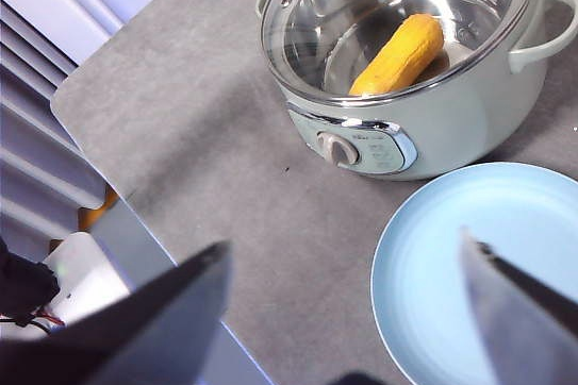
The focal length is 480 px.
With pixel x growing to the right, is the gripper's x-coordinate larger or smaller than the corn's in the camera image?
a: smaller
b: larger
a
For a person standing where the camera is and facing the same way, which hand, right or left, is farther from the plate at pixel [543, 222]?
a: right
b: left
b
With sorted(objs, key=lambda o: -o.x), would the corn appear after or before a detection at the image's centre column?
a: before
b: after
a
